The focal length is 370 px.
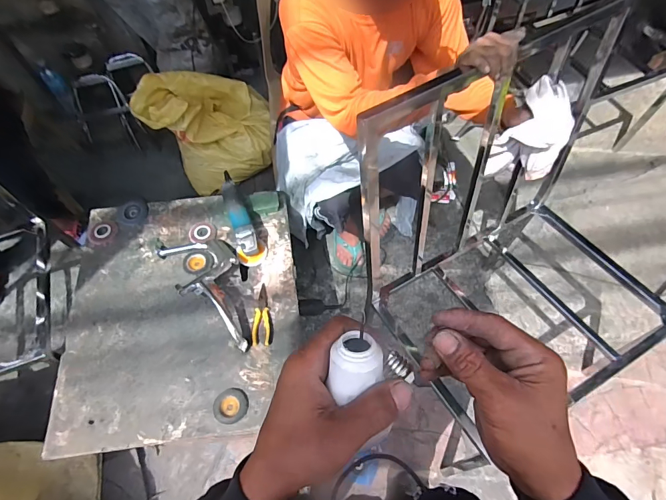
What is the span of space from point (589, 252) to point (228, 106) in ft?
4.506

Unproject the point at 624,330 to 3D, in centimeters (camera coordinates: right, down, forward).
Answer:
(102.1, 28.8, 136.3)

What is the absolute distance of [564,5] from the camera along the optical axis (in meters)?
1.454

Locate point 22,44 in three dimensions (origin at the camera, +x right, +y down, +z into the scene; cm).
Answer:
(-114.4, -75.1, 135.1)

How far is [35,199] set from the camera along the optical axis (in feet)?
4.427

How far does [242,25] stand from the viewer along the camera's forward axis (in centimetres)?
161.9

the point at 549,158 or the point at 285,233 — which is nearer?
the point at 549,158

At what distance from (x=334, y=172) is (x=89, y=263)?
78.9 centimetres

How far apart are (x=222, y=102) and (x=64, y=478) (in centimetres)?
140.7

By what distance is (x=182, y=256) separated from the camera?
44.69 inches

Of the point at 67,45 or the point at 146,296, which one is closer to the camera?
the point at 146,296

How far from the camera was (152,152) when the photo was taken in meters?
1.744

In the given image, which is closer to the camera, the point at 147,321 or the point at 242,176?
the point at 147,321

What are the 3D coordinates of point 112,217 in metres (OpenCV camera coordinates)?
(-0.708, -0.101, 1.169)

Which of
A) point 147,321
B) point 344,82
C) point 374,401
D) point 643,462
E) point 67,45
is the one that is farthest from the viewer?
point 67,45

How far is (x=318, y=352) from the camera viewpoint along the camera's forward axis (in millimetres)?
253

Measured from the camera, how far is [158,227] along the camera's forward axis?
1.176m

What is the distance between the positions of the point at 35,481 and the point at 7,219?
964 millimetres

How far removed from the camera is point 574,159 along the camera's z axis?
1722mm

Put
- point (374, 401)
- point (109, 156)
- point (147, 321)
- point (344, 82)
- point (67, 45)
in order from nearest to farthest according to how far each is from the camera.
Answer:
point (374, 401) → point (344, 82) → point (147, 321) → point (67, 45) → point (109, 156)

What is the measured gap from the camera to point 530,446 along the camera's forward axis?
0.809 feet

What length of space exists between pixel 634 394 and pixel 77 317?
1.756 m

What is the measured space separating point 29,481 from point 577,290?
1894mm
